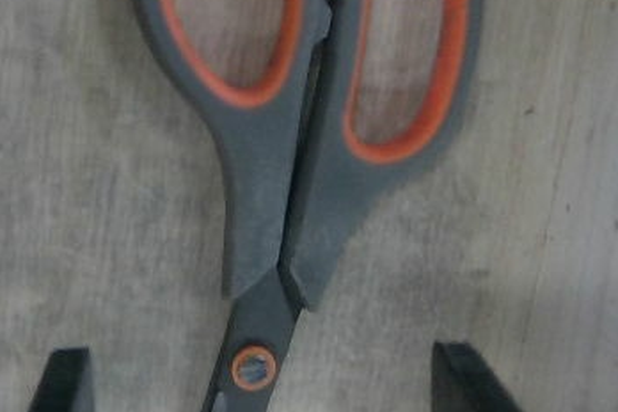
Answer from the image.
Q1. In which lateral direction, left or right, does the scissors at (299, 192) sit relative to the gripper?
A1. right

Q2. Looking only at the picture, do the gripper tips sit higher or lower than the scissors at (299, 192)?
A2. lower

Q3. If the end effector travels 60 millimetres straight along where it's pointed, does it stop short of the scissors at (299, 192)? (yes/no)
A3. no

